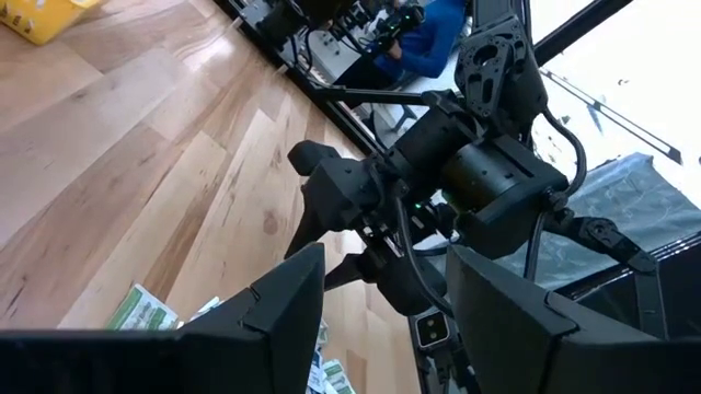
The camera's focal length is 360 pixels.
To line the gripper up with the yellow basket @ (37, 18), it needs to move 0.24 m left.
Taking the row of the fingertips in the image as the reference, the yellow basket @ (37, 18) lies above it.
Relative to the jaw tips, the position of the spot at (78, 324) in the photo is lower.
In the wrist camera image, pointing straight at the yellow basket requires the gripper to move up.
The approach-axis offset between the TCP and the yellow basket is 0.19 m.
